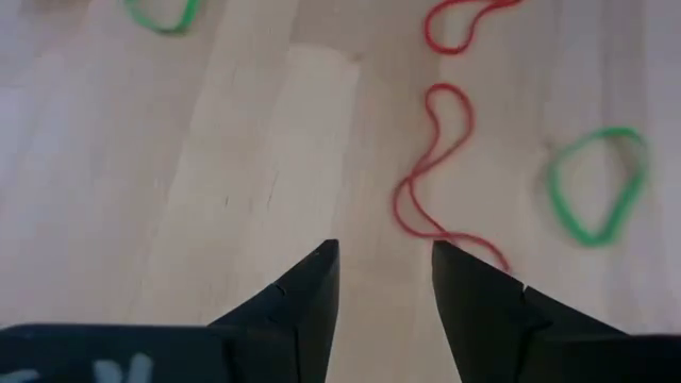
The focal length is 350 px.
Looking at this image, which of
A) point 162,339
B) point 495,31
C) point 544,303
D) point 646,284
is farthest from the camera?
point 495,31

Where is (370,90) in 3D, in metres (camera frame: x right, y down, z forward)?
(0.016, -0.061, 0.202)

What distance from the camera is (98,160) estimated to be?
0.651ft

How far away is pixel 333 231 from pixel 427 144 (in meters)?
0.071

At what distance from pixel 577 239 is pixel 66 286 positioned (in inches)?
10.52

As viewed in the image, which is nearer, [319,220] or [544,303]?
[544,303]

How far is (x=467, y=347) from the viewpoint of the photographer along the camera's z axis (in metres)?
0.079

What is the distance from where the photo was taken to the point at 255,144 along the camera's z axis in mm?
197

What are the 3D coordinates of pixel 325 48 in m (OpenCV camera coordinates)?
(-0.011, -0.091, 0.212)

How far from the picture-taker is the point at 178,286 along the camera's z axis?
177 mm

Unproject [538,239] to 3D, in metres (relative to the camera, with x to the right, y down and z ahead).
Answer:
(0.100, 0.023, 0.176)

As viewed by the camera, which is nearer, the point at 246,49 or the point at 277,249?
the point at 277,249

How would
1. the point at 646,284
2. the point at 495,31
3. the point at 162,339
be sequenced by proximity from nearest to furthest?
the point at 162,339, the point at 646,284, the point at 495,31

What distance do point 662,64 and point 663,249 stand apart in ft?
0.361

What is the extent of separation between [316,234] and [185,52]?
0.471 feet

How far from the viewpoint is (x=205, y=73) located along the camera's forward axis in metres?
0.210

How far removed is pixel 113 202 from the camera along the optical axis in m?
0.191

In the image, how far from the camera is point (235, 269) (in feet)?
0.585

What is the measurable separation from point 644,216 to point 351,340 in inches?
6.45

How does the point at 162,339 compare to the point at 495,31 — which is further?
the point at 495,31

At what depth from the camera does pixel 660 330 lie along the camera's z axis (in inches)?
6.40

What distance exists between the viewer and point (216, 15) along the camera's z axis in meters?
0.222
